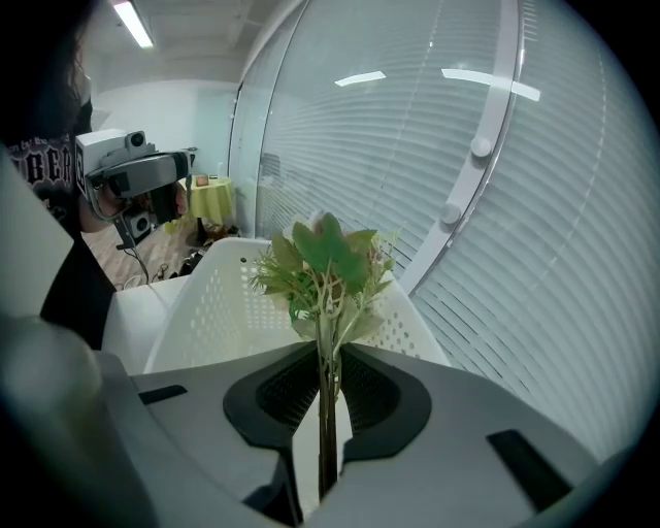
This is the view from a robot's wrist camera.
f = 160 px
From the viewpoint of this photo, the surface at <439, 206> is 22.0 centimetres away.
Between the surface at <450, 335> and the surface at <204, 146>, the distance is 347.8 centimetres.
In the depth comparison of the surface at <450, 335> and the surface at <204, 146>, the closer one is the surface at <450, 335>.
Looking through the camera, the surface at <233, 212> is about 166.4 centimetres away.
